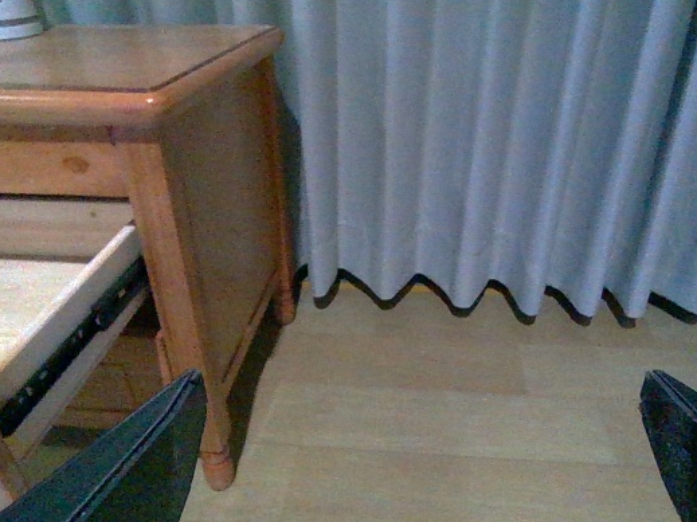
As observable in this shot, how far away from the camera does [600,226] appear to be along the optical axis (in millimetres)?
871

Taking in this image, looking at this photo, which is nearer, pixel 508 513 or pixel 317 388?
pixel 508 513

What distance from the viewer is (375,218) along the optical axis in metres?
0.96

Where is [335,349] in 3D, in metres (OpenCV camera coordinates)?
(-0.023, 0.158, 0.950)

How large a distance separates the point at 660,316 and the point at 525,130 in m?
0.48

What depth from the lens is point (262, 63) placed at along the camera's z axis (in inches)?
30.06

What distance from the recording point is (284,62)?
2.719 ft

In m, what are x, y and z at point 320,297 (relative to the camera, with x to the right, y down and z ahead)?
(-0.056, 0.074, 1.084)

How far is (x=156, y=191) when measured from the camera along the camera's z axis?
0.47m

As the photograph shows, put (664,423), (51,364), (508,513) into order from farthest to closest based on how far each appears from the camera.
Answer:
(508,513)
(51,364)
(664,423)

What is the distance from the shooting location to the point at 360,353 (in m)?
0.94

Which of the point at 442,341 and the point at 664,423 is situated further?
the point at 442,341

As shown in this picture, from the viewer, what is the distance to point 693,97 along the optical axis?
2.428 feet

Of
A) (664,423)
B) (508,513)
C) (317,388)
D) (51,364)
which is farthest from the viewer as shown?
(317,388)

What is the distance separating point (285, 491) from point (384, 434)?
0.17 meters

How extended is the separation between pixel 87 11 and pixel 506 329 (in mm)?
857

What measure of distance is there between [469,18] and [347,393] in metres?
0.60

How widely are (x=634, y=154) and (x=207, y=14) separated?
0.69 m

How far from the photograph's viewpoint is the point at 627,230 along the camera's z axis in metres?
0.91

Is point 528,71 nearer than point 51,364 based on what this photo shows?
No

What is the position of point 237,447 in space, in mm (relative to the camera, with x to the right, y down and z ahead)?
(-158, 266, 762)

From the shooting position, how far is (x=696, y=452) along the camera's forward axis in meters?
0.08

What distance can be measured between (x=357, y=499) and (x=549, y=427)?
310 millimetres
